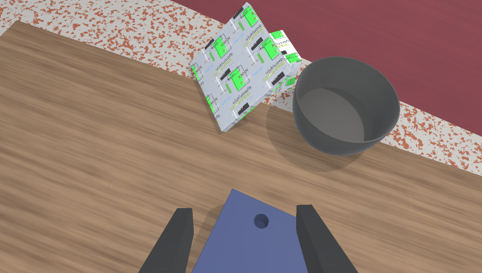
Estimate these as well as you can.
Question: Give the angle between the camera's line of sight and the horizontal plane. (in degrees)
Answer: 60

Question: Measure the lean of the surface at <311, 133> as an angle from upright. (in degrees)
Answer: 6

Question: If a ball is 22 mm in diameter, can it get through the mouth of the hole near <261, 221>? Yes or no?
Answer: No.

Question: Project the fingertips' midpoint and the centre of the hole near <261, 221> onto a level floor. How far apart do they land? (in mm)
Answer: 59

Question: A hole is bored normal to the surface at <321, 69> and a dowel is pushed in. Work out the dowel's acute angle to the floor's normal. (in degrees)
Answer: 84

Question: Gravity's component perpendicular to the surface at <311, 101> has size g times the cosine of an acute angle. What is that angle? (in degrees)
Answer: 0

